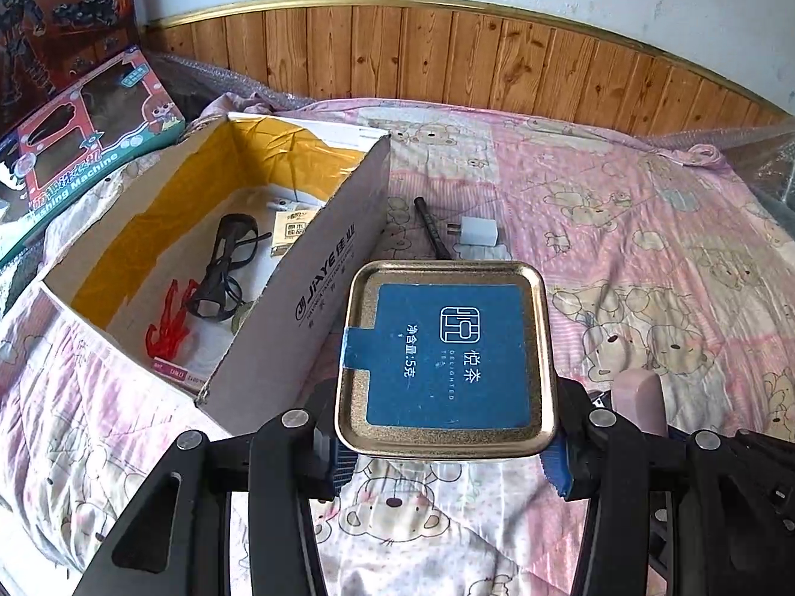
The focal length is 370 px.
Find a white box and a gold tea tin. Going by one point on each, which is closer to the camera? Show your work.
White box: pixel (155, 236), depth ≈ 29.6 cm
Gold tea tin: pixel (446, 347), depth ≈ 8.4 cm
Depths: 8.4 < 29.6
Closer to the camera: gold tea tin
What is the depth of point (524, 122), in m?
0.673
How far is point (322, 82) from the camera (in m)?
0.632
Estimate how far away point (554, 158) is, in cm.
60.1
